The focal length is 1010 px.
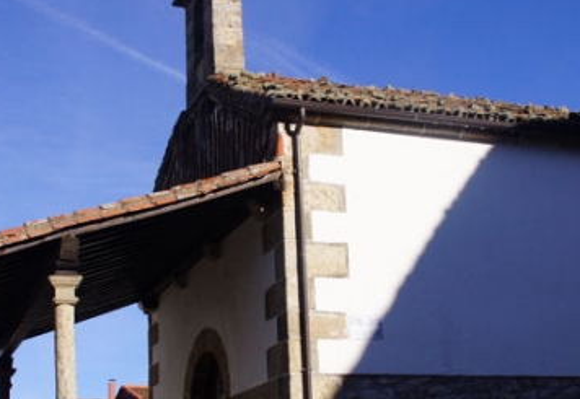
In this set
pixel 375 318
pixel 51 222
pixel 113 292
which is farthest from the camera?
pixel 113 292

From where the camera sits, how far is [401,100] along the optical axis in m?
11.5

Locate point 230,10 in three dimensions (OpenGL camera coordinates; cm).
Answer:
(-85, 270, -1458)

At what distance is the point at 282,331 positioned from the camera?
34.3ft

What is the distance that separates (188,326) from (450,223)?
4698 mm

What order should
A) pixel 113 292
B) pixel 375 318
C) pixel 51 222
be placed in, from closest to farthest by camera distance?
pixel 51 222
pixel 375 318
pixel 113 292

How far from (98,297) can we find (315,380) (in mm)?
5004

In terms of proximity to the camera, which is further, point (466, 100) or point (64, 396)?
point (466, 100)

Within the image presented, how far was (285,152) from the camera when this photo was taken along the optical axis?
11.0 metres

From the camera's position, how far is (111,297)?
14.7 metres

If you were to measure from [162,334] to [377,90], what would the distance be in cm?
606

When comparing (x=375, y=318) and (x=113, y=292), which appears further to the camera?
(x=113, y=292)

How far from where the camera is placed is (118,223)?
9.44 metres

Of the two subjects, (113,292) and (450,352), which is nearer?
(450,352)

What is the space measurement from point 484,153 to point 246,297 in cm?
327

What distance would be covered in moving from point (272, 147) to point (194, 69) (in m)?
4.70

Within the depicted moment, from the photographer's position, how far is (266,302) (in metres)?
11.1

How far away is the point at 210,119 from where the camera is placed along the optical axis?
13856 millimetres

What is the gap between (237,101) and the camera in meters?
12.2

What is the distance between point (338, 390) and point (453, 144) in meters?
3.30

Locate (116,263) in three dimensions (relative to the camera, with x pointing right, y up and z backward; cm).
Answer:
(-210, -77, -1214)

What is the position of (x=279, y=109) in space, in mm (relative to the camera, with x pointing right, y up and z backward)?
(-115, 964, -10920)

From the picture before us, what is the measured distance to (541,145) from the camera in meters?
12.2
